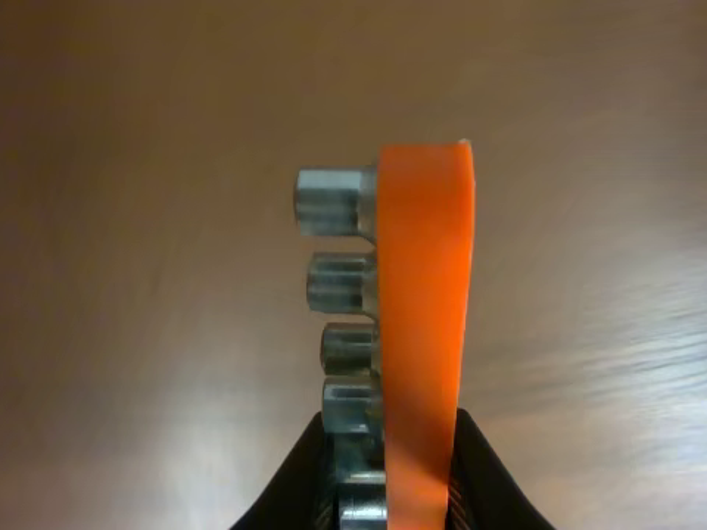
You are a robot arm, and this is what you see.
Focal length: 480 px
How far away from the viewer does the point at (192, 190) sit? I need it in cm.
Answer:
23.4 cm
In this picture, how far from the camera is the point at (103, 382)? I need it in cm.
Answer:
27.2 cm
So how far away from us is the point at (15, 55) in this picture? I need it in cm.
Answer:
22.1 cm
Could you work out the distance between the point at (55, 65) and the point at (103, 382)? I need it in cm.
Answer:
16.0 cm
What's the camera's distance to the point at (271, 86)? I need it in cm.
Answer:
21.6 cm
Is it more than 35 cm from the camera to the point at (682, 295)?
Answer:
no
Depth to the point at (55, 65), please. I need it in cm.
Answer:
22.2 cm
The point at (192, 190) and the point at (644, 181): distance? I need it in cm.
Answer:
21.5 cm
